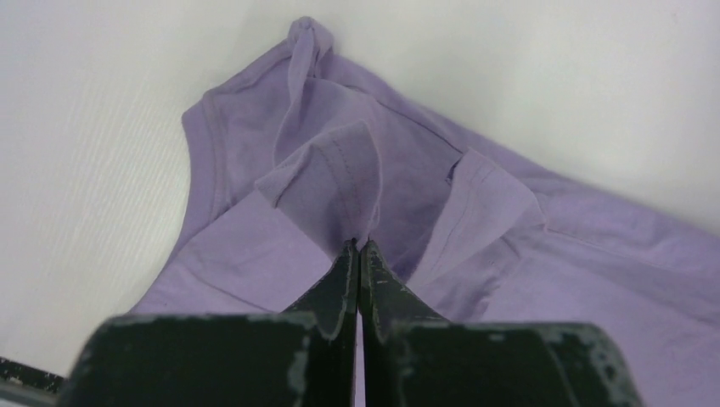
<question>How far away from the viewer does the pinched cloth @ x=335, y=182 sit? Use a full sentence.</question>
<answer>From where the picture was taken, the pinched cloth @ x=335, y=182 is about 17.1 cm away.</answer>
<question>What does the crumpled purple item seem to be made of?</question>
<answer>It seems to be made of soft fabric.</answer>
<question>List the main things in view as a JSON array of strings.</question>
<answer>["purple cloth", "black gripper", "white surface"]</answer>
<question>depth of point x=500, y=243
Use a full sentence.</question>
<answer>In this image, the depth of point x=500, y=243 is roughly 29.3 cm.</answer>
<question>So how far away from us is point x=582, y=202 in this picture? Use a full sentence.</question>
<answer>Point x=582, y=202 appears at a camera distance of 29.8 cm.</answer>
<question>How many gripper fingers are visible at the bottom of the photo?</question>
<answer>There are two gripper fingers.</answer>
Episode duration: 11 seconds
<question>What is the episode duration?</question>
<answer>11 seconds</answer>
